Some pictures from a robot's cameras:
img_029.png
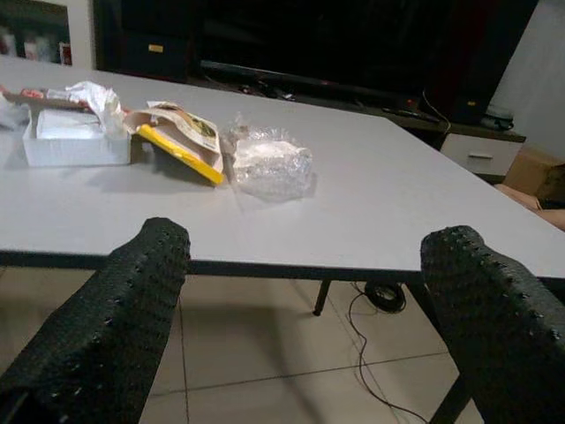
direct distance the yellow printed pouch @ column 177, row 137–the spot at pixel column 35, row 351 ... 36.7 centimeters
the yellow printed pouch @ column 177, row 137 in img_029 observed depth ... 39.8 centimeters
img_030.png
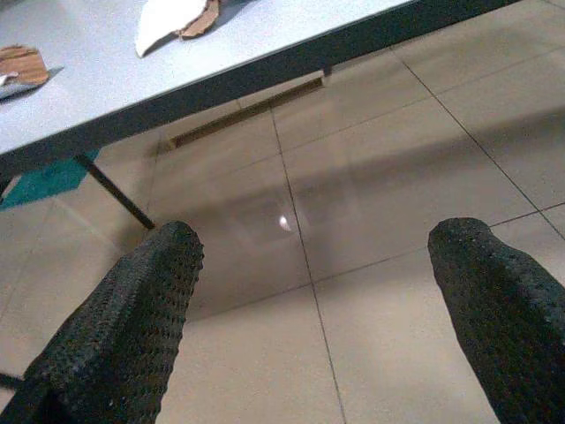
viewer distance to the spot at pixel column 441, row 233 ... 9.2 centimeters
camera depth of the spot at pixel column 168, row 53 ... 24.7 centimeters
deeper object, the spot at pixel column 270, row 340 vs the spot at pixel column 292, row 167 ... The spot at pixel column 292, row 167
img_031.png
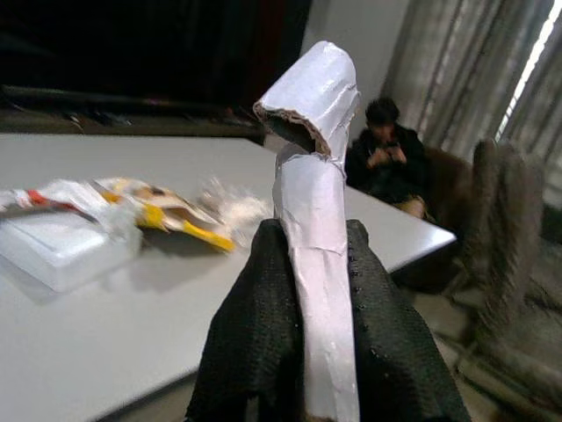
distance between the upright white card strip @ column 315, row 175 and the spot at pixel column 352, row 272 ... 2.3 centimeters
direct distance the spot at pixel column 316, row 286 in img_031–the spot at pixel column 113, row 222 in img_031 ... 41.1 centimeters
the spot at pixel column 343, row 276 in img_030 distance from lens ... 89.4 centimeters
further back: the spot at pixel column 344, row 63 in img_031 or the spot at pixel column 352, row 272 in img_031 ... The spot at pixel column 344, row 63 in img_031
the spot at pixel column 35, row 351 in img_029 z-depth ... 5.5 centimeters
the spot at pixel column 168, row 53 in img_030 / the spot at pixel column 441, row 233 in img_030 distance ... 22.7 centimeters
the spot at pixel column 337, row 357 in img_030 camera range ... 78.8 centimeters
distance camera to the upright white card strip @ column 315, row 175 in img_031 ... 7.9 centimeters
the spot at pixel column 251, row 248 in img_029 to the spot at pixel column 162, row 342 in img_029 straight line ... 25.0 centimeters
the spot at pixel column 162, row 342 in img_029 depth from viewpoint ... 8.1 centimeters
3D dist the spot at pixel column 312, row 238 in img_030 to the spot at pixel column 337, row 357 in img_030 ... 32.2 centimeters
